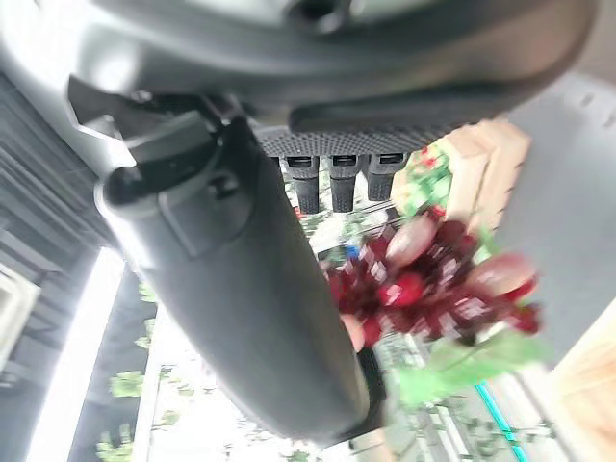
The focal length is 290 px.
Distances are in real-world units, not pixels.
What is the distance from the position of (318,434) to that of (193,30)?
106mm

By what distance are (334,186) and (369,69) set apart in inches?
4.28

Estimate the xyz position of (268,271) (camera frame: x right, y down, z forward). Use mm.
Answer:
(-8, 7, 60)

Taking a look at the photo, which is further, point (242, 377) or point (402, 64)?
point (242, 377)

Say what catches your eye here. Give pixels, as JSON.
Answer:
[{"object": "grapes", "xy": [433, 279]}]

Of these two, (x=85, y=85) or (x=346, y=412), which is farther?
(x=346, y=412)

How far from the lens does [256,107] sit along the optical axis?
5.4 centimetres

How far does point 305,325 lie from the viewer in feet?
0.230

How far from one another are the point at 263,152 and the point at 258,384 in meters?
0.056

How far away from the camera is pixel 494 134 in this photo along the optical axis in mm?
540

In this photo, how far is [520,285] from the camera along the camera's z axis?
149 mm

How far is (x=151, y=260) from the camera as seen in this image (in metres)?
0.054

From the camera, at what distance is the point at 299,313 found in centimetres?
6.8

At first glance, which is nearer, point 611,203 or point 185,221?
point 185,221

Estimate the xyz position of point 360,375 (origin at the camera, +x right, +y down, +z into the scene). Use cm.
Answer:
(2.0, 5.1, 10.7)

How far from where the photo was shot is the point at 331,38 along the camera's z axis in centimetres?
4.1

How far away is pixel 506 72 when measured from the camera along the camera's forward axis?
48 mm
